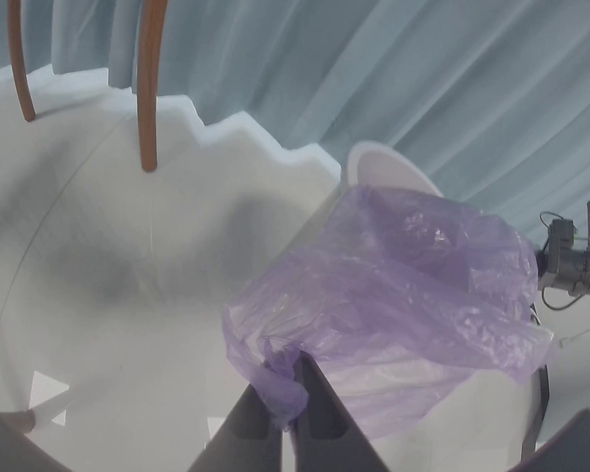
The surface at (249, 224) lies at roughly 37.9 cm from the camera.
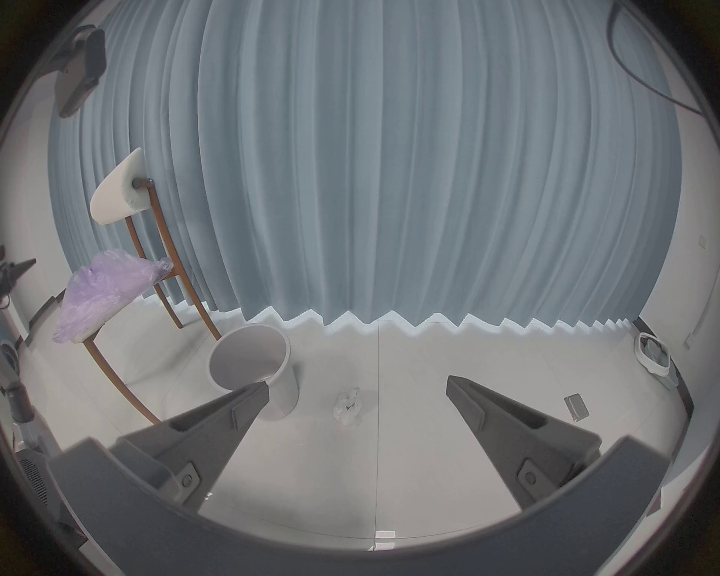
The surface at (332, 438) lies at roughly 46.1 cm from the camera.
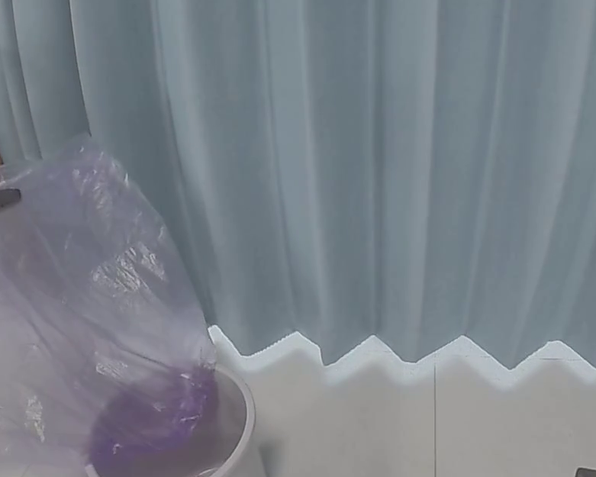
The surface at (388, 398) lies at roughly 70.8 cm from the camera.
